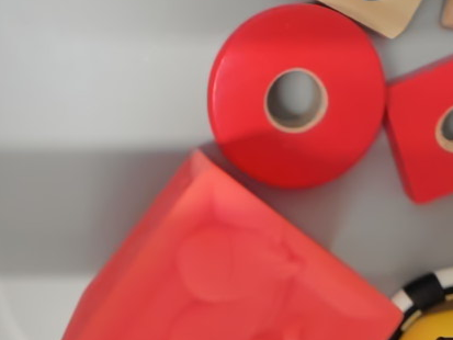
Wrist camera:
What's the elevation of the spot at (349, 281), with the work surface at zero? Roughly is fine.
Approximately 52 mm.

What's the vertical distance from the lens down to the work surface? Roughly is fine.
Approximately 158 mm.

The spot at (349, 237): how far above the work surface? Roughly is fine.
Approximately 0 mm.

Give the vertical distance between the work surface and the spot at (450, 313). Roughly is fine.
Approximately 16 mm.

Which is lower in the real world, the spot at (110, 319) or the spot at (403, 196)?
The spot at (403, 196).

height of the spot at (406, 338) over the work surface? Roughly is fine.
Approximately 15 mm.

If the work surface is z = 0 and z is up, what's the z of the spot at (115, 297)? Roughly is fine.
Approximately 54 mm.

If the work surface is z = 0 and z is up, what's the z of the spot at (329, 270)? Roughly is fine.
Approximately 52 mm.

